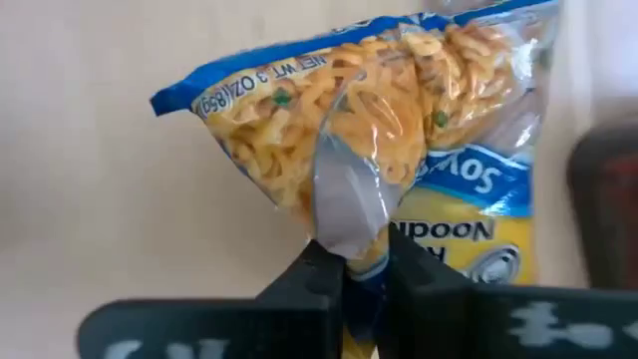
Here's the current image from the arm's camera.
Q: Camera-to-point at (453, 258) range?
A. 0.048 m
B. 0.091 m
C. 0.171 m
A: B. 0.091 m
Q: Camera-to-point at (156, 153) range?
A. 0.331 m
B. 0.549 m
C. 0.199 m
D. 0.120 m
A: D. 0.120 m
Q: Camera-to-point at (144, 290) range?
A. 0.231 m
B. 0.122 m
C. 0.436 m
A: B. 0.122 m
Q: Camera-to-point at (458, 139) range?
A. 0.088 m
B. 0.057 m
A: A. 0.088 m
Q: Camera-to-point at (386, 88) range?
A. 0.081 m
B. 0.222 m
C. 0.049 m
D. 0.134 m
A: A. 0.081 m
